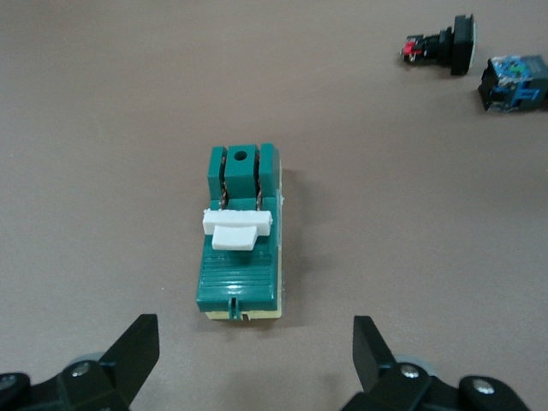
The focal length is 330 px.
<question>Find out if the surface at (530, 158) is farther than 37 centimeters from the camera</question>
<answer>No</answer>
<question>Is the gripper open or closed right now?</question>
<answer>The gripper is open.</answer>
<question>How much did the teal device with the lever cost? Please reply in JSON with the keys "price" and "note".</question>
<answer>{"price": null, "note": "The price can't be told from the photo."}</answer>
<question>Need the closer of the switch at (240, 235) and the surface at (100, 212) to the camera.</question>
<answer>Pretty sure it's the switch at (240, 235).</answer>
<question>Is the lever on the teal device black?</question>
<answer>No, it's white.</answer>
